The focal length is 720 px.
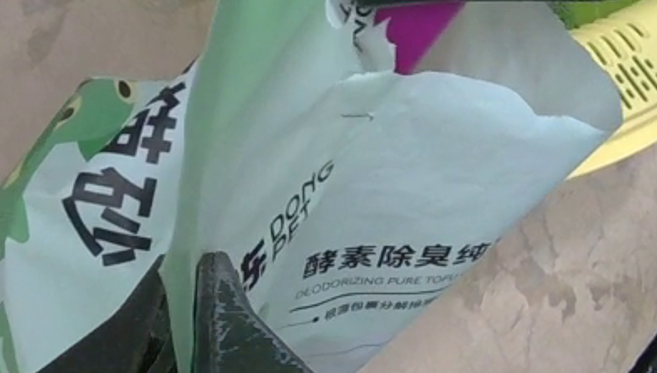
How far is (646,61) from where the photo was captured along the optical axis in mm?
424

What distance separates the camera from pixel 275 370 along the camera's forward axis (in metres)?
0.086

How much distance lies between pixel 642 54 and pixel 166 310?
387mm

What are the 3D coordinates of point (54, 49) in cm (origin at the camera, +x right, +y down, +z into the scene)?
(-15.1, -7.5, 37.5)

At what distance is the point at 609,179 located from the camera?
1.715 ft

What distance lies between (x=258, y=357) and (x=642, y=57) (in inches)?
15.41

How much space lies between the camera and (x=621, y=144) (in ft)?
1.335

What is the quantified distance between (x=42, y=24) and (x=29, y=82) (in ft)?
0.118

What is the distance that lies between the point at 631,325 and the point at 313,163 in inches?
15.07

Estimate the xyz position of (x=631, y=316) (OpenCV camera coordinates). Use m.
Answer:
(0.194, 0.084, 0.500)

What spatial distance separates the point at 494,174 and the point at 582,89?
0.040 m

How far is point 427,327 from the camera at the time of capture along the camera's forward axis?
432 millimetres

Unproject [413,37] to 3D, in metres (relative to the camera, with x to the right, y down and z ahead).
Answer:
(0.026, -0.047, 0.231)

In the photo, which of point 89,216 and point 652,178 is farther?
point 652,178

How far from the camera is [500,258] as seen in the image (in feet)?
1.531

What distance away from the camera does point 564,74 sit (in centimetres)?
22.5

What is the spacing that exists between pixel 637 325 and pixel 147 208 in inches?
15.70

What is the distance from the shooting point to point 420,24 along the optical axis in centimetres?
22.9

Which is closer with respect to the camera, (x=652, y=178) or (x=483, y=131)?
(x=483, y=131)

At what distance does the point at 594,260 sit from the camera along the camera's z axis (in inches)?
19.63
